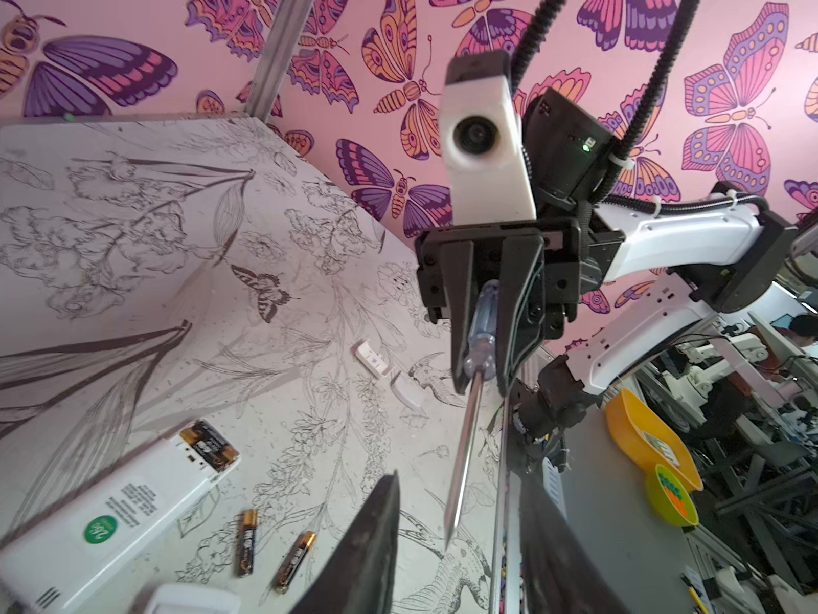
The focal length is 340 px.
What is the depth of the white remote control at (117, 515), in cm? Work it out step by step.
Physical size ~ 5.4 cm
Edge pixels: (91, 486), (145, 547)
Size in the image = sqrt((145 - 91)**2 + (547 - 486)**2) = 81 px
Distance = focal length * physical size / size in the image = 340 * 5.4 / 81 = 22.7 cm
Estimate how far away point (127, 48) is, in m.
0.47
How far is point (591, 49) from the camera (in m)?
0.61
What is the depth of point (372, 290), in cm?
60.2
